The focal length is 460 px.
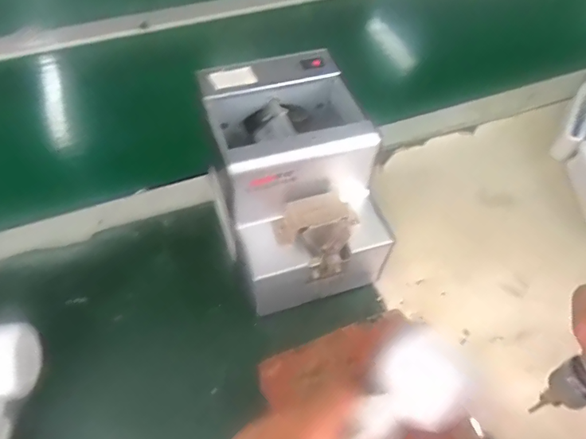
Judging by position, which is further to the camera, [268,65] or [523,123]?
[523,123]

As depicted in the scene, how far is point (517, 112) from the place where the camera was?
1.950 feet

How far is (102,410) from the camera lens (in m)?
0.384

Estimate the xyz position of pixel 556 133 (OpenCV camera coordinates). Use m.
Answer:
(0.319, -0.104, 0.562)

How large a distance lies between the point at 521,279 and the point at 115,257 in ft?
1.280

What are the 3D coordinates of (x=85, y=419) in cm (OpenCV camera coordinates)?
(-17.0, 16.4, 38.0)

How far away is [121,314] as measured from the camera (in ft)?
1.355

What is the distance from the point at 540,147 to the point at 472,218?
0.149 meters

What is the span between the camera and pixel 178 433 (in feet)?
1.265

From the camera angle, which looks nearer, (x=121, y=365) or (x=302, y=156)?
(x=302, y=156)

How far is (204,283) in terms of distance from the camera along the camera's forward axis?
429mm

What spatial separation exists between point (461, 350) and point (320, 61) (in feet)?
0.935

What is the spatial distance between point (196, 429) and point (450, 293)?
0.261 meters

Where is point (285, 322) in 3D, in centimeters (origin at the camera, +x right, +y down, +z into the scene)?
(-0.7, 9.3, 41.9)

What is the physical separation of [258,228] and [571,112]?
1.382 feet

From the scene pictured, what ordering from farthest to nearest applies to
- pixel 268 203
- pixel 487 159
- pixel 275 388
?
pixel 487 159, pixel 268 203, pixel 275 388

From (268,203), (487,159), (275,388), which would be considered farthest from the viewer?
(487,159)

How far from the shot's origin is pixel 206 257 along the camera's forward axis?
44.2 cm

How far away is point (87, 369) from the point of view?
1.294 ft

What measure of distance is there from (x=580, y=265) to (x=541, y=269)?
0.039 m

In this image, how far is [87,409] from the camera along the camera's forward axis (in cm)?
38.3

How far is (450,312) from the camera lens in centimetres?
43.3

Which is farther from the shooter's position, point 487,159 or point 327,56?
point 487,159
